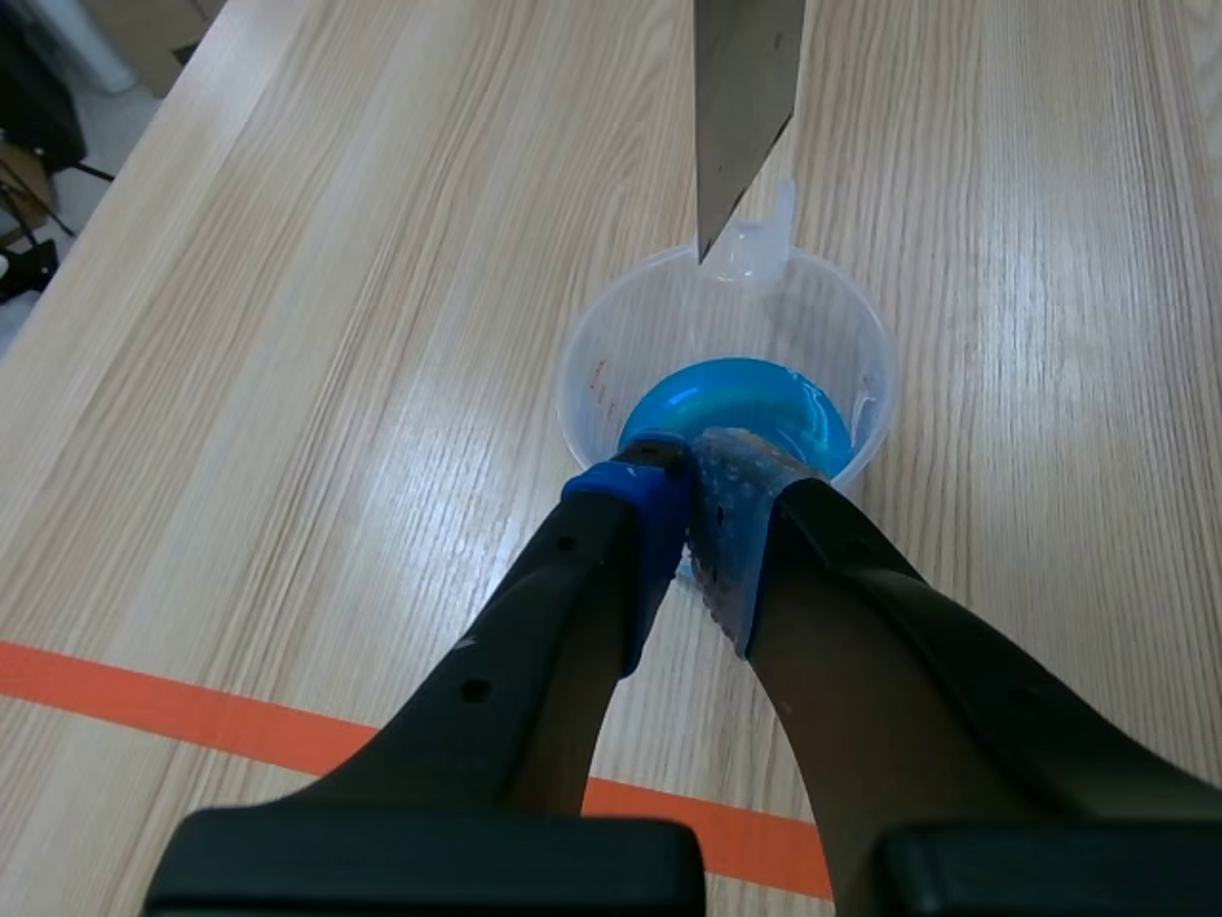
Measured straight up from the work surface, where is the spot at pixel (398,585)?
0.0 cm.

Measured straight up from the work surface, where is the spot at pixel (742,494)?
15.7 cm.

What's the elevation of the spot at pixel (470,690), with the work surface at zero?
19.2 cm.

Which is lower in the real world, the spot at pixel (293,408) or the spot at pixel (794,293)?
The spot at pixel (293,408).

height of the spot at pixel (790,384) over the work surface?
3.7 cm.

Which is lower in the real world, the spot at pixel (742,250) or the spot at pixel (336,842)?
The spot at pixel (742,250).

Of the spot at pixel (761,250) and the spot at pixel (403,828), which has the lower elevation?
The spot at pixel (761,250).

